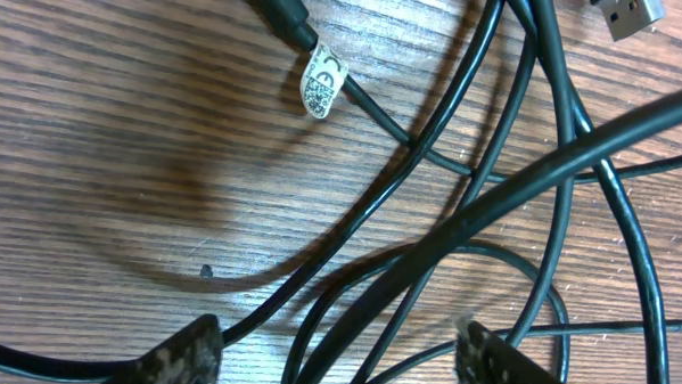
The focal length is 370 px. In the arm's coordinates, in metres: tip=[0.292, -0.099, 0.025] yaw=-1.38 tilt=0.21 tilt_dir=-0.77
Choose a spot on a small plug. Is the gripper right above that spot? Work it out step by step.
Small plug: pixel (637, 18)
Spot straight below the gripper: (323, 270)
Offset right in the picture ≈ 0.086 m
Offset up in the picture ≈ 0.079 m
Picture right, in the arm's axes = (cos(yaw), sin(yaw)) = (cos(-1.38), sin(-1.38)) = (0.190, -0.982)
Picture up, in the arm's axes = (-sin(yaw), cos(yaw)) = (0.982, 0.190)
Move = offset right × picture right + offset up × picture up = 0.086 × (0.190, -0.982) + 0.079 × (0.982, 0.190) = (0.094, -0.069) m
Target = tip + move = (0.292, -0.099) + (0.094, -0.069) = (0.386, -0.168) m
Distance to move = √(0.094² + (-0.069)²) = 0.117 m
Lined up (within 0.02 m)? 0.117 ≥ 0.02, so no
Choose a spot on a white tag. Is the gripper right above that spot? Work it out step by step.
White tag: pixel (326, 72)
Spot straight below the gripper: (323, 270)
Offset right in the picture ≈ -0.001 m
Offset up in the picture ≈ 0.064 m
Picture right, in the arm's axes = (cos(yaw), sin(yaw)) = (cos(-1.38), sin(-1.38)) = (0.190, -0.982)
Picture up, in the arm's axes = (-sin(yaw), cos(yaw)) = (0.982, 0.190)
Move = offset right × picture right + offset up × picture up = -0.001 × (0.190, -0.982) + 0.064 × (0.982, 0.190) = (0.063, 0.013) m
Target = tip + move = (0.292, -0.099) + (0.063, 0.013) = (0.355, -0.086) m
Distance to move = √(0.063² + 0.013²) = 0.064 m
Lined up (within 0.02 m)? 0.064 ≥ 0.02, so no
